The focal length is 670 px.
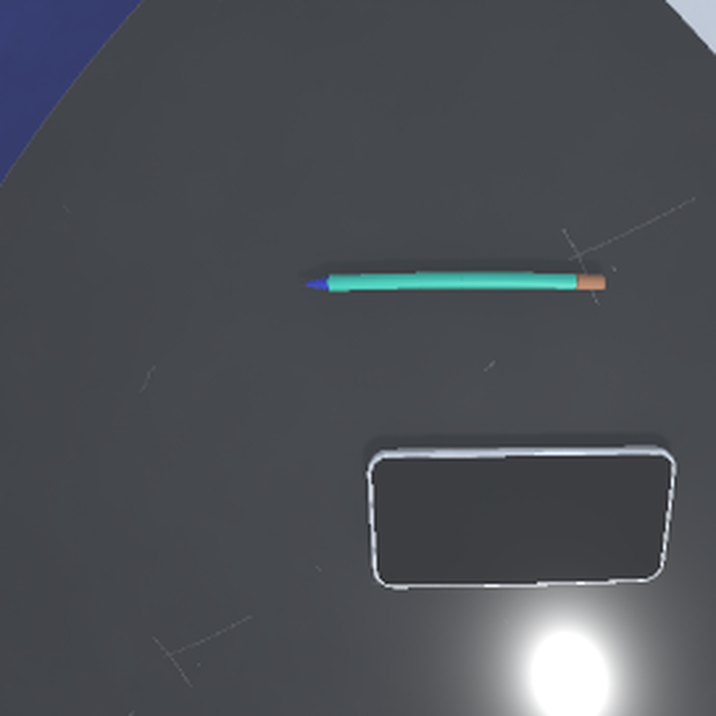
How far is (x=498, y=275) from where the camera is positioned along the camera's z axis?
0.999 ft

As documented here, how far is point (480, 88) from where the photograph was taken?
0.970 ft

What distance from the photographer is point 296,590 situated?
0.35 meters

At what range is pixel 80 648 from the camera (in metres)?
0.38

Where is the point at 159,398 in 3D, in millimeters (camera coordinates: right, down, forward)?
(-105, 19, 342)

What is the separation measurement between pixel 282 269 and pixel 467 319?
92 millimetres

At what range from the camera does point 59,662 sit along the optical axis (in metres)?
0.39

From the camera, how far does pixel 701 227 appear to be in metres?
0.29

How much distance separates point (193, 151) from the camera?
317 millimetres

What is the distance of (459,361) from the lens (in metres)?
0.32

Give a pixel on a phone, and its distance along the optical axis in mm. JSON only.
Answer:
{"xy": [519, 514], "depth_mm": 322}

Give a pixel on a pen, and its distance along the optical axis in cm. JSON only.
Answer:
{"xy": [459, 280], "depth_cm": 30.6}

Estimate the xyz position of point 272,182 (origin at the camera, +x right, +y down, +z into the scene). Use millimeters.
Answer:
(-42, -85, 315)
